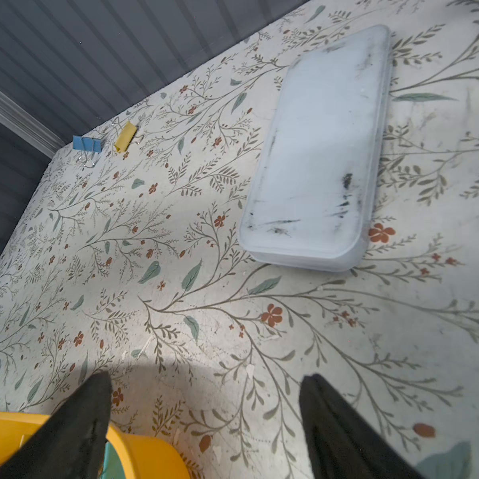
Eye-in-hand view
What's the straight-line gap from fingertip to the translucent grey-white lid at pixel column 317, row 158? 6.5 inches
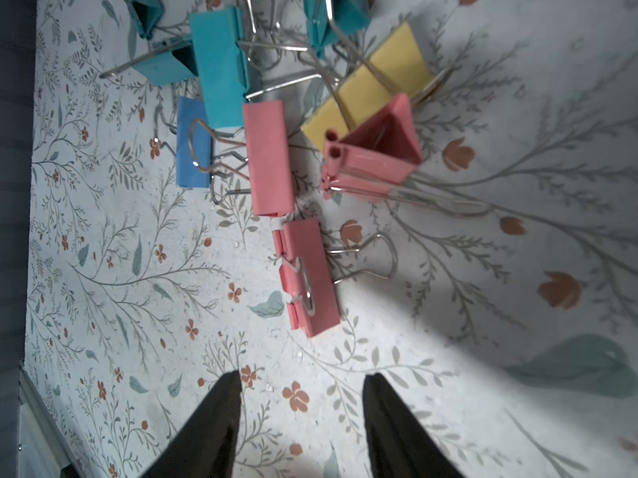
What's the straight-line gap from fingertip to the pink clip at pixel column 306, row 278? 1.7 inches
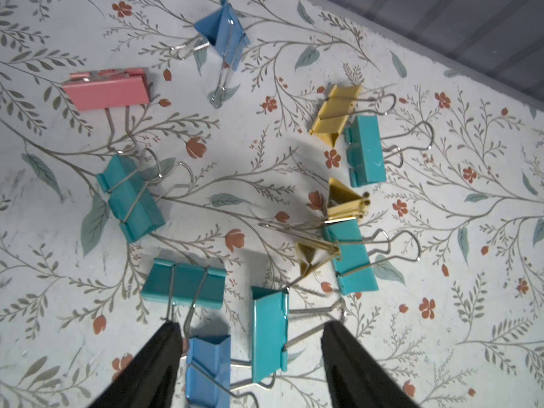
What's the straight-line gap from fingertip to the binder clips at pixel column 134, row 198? 4.1 inches
